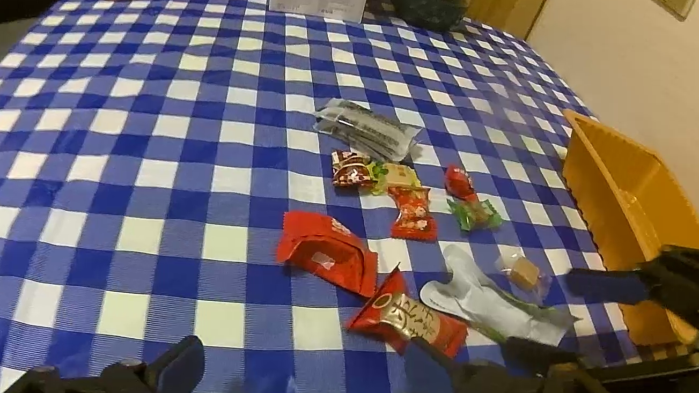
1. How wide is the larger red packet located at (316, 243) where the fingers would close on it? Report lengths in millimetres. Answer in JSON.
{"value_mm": 35}
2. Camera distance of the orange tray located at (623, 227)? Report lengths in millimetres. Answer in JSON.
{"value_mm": 274}
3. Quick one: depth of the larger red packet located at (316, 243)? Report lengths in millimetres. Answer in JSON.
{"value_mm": 239}
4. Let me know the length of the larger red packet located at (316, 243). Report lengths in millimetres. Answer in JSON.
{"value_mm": 66}
